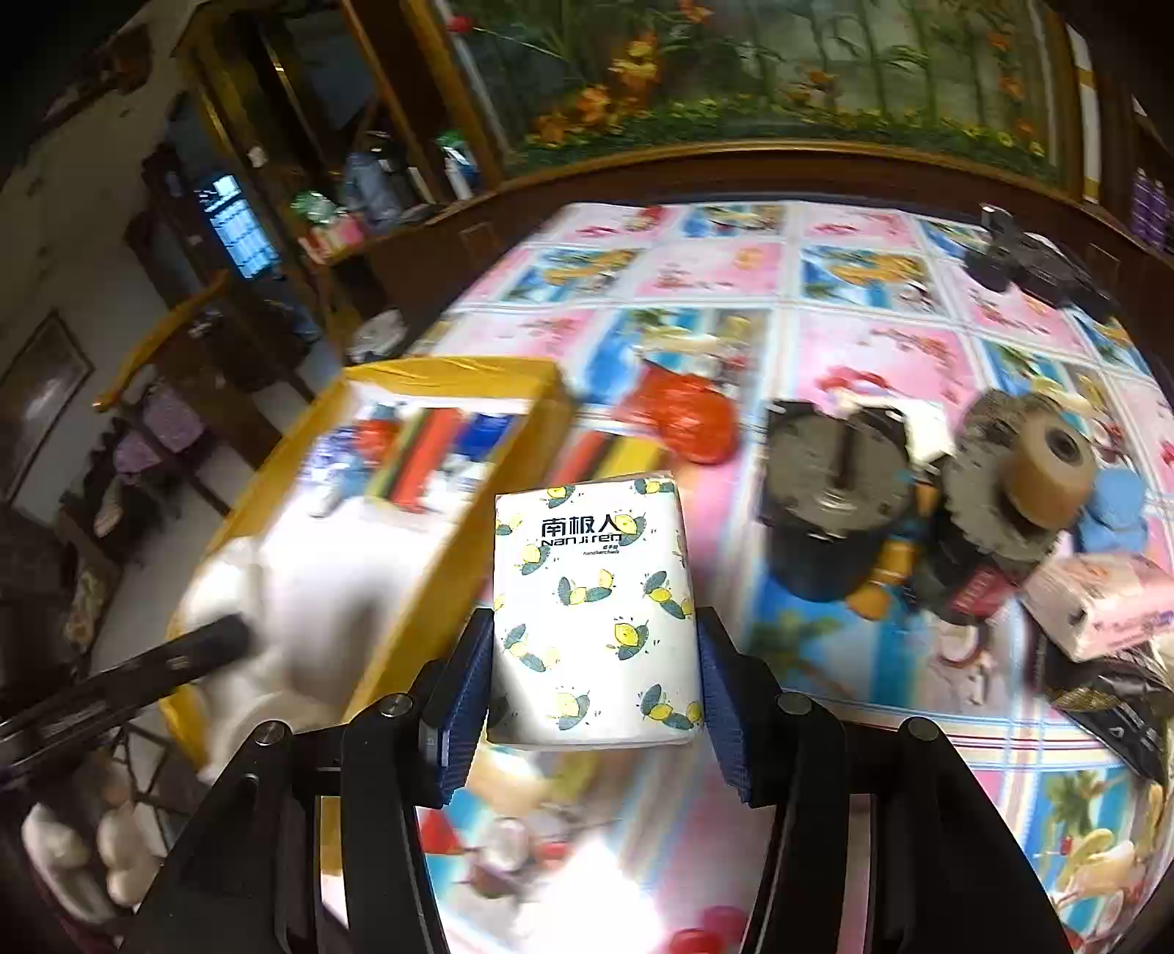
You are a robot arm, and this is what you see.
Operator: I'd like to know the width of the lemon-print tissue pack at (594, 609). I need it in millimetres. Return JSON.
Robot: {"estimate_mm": 50}
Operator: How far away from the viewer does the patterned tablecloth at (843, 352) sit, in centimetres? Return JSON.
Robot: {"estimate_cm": 25.5}
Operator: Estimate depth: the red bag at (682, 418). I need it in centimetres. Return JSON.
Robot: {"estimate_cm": 21.6}
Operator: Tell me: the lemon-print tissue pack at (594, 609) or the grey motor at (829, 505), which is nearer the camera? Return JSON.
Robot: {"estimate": "lemon-print tissue pack"}
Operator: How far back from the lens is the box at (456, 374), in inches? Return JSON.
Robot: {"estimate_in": 12.0}
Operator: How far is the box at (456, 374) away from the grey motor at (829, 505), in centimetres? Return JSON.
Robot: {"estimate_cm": 26.2}
